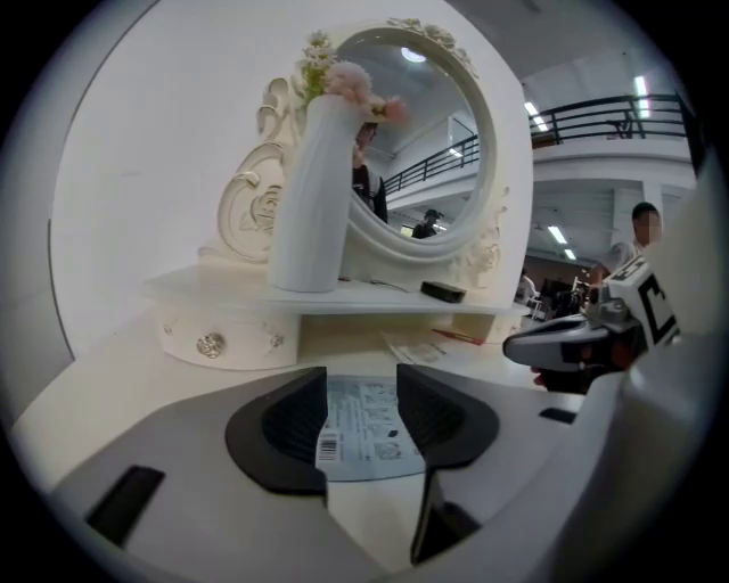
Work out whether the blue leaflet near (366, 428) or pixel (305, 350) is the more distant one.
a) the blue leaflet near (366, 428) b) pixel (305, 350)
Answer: b) pixel (305, 350)
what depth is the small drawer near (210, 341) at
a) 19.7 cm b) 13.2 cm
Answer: b) 13.2 cm
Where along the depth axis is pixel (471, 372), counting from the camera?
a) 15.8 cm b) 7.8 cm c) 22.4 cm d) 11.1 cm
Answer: c) 22.4 cm
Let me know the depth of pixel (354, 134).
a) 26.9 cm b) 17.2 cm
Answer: b) 17.2 cm
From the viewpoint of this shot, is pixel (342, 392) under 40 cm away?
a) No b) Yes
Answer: b) Yes
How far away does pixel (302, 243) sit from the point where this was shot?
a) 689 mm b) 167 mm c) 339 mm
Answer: b) 167 mm
